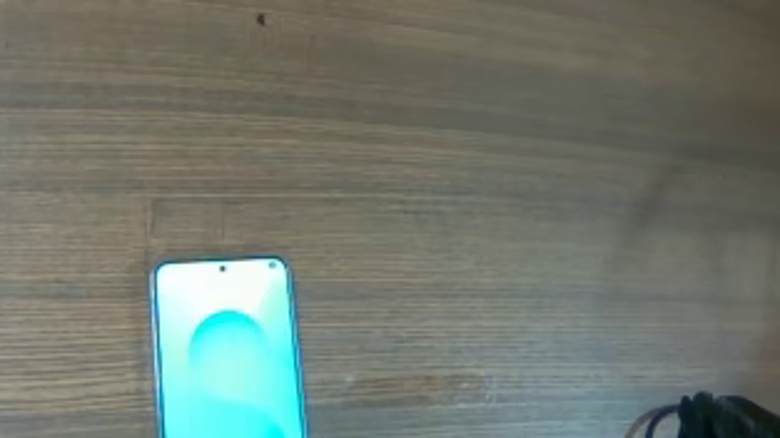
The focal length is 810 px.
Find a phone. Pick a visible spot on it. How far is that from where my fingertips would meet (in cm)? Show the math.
Where the fingertips would meet: at (317, 431), depth ~ 9.5 cm
Phone: at (233, 409), depth ~ 37.9 cm
Forward = object depth - fingertip depth = 37.9 - 9.5 = 28.4 cm
Right of the fingertips ~ -4.2 cm
Down from the fingertips ~ 9.0 cm
Distance = sqrt(forward**2 + right**2 + down**2) = sqrt(28.4**2 + (-4.2)**2 + 9.0**2) = 30.1 cm
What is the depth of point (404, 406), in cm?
41.9
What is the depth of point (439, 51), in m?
0.499
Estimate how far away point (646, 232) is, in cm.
51.5
